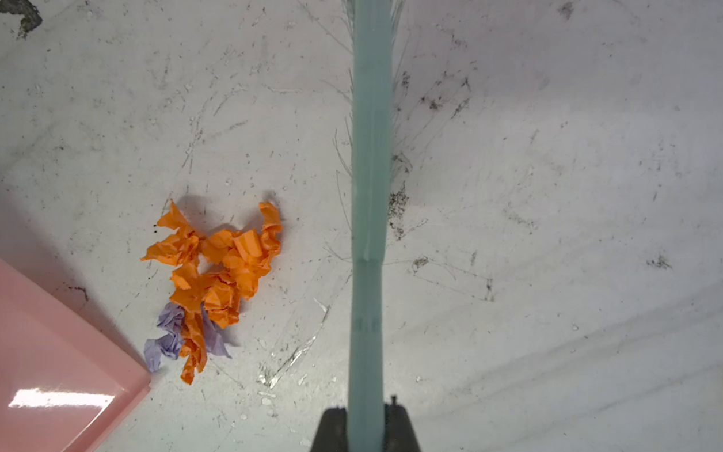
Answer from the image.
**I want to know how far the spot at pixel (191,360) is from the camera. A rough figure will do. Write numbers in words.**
twenty-five centimetres

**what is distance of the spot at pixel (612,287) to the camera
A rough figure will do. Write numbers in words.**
twenty-three centimetres

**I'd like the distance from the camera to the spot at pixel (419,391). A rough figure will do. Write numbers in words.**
twenty-five centimetres

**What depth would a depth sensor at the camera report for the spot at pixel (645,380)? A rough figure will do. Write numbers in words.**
twenty-four centimetres

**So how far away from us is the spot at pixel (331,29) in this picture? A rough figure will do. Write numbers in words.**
twenty-two centimetres

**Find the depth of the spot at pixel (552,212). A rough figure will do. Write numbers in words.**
twenty-three centimetres

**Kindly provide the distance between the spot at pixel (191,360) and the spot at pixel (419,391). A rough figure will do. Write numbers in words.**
fourteen centimetres

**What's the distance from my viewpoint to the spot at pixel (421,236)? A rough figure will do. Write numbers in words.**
twenty-three centimetres

